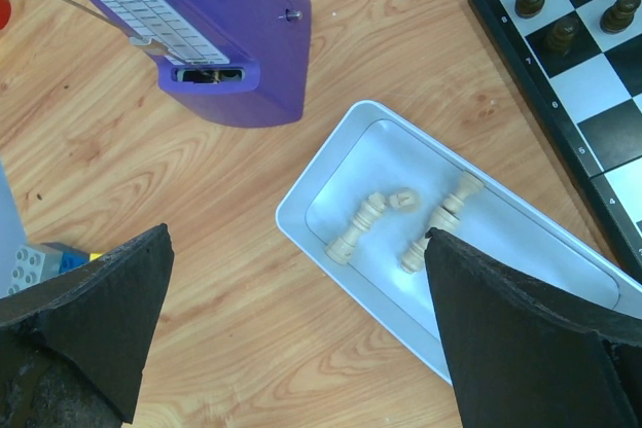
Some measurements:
Q1. How far does the purple metronome at (208, 27) lie from the point of view of this shot? [centimeters]
A1. It's 24.6 centimeters away.

Q2. Camera distance of the white tray at (542, 249)? [centimeters]
A2. It's 27.5 centimeters away.

Q3. Is the white tray at (542, 249) located at the right of the gripper, in this picture? Reply YES or NO.
A3. YES

